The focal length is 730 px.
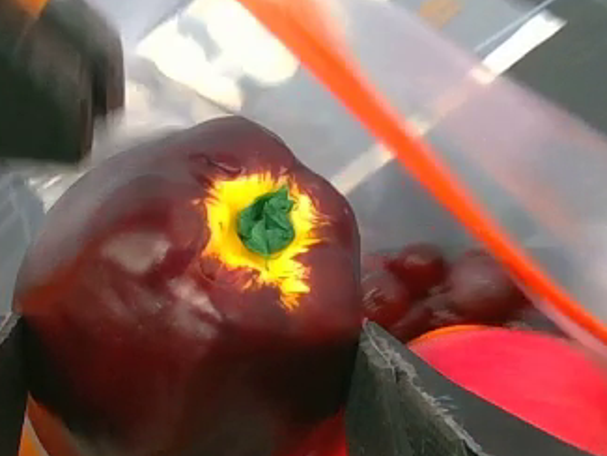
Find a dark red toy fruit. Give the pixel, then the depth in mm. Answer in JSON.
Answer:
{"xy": [193, 298], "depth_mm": 115}

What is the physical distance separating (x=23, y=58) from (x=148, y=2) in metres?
0.425

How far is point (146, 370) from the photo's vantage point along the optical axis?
11.6cm

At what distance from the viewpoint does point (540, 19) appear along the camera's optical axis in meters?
0.395

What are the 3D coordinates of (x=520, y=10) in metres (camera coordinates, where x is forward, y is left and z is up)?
(0.401, -0.110, 0.112)

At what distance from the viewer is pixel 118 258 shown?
117 mm

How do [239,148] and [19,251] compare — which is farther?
[19,251]

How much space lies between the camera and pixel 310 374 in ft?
0.416

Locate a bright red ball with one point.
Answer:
(542, 380)

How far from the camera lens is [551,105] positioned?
1.212ft

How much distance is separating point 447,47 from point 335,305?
0.302 meters

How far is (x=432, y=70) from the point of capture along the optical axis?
0.396 m

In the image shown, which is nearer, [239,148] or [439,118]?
[239,148]

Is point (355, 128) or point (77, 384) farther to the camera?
point (355, 128)

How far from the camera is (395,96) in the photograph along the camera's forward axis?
1.292ft

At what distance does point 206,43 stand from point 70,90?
380 mm

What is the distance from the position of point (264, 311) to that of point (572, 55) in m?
0.310

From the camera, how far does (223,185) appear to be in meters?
0.125

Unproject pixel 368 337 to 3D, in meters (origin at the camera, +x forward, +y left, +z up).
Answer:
(0.137, -0.012, -0.020)
